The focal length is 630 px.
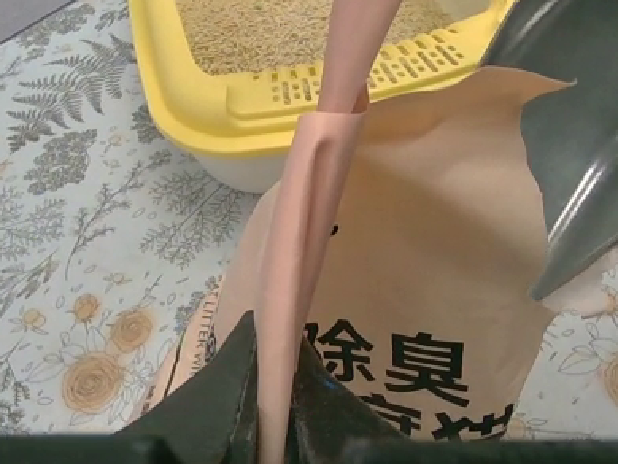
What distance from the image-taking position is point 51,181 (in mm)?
486

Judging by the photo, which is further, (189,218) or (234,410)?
(189,218)

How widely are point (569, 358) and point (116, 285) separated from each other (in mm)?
294

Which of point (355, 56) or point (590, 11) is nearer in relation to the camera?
point (355, 56)

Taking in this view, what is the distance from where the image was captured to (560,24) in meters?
0.195

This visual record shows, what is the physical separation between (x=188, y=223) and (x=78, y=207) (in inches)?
3.57

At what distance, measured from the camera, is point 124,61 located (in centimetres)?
56.4

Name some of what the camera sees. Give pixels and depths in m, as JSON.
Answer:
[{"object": "crinkled peach bag", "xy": [418, 299], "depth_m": 0.156}]

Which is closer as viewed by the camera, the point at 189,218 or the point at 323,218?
the point at 323,218

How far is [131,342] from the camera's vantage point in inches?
15.67

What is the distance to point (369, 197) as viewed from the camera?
0.461 ft

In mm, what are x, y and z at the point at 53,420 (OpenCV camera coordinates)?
(-158, 116, 371)

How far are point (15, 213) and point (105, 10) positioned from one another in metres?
0.250

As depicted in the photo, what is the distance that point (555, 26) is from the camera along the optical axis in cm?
19.5

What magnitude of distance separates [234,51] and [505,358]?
0.414m

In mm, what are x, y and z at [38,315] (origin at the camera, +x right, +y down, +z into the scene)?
(-185, 57, 416)

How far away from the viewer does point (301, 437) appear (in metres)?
0.080

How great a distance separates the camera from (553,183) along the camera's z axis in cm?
19.9
